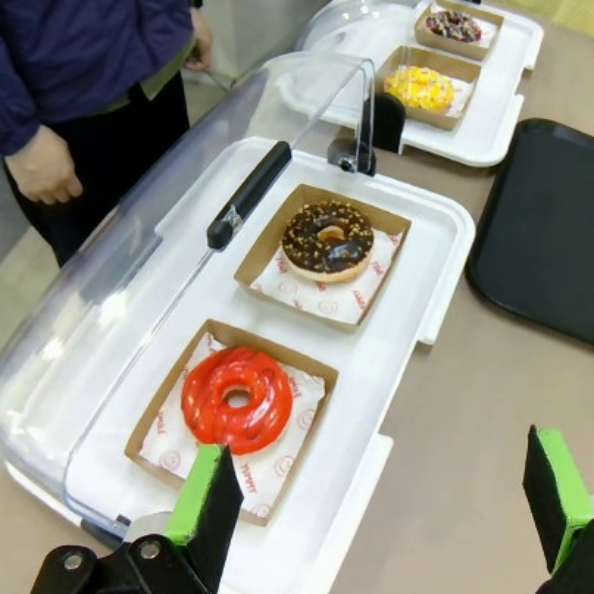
Estimate the camera's range to the white tray near (x=478, y=141). About 66.7cm.
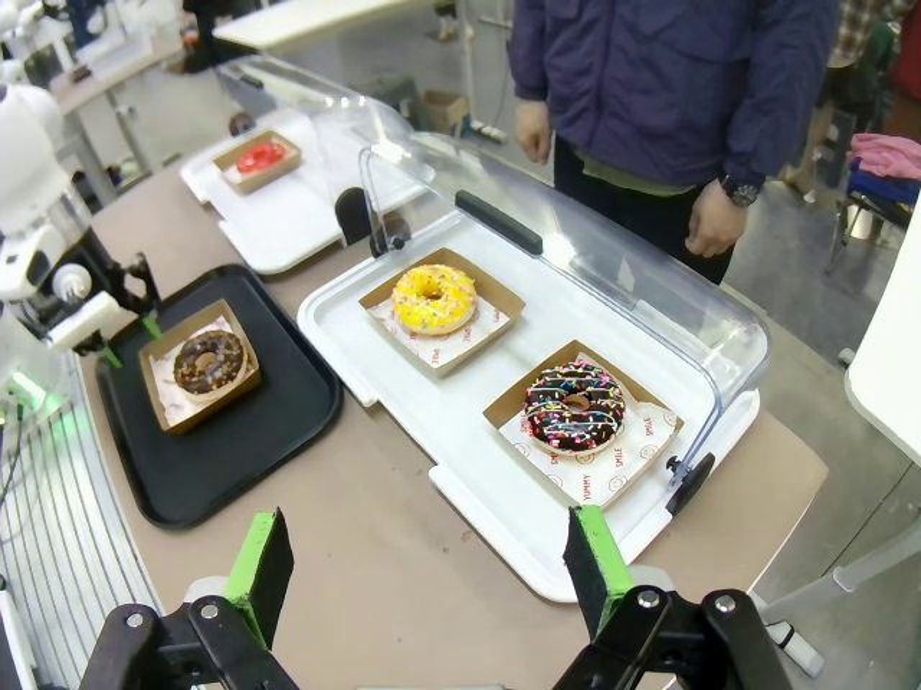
Estimate the camera's range to the yellow donut near (x=433, y=298). About 57.5cm.
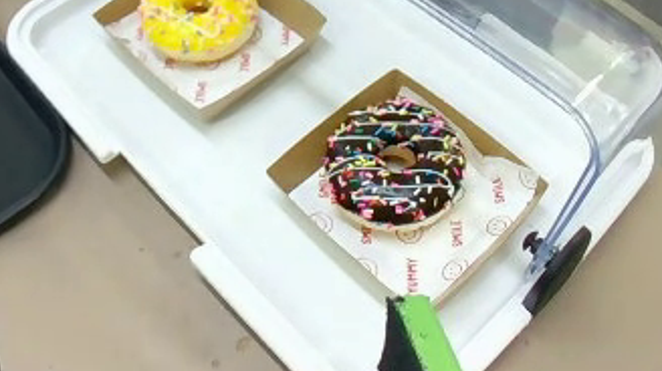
Estimate the camera's range to the yellow donut near (x=200, y=9). About 57.4cm.
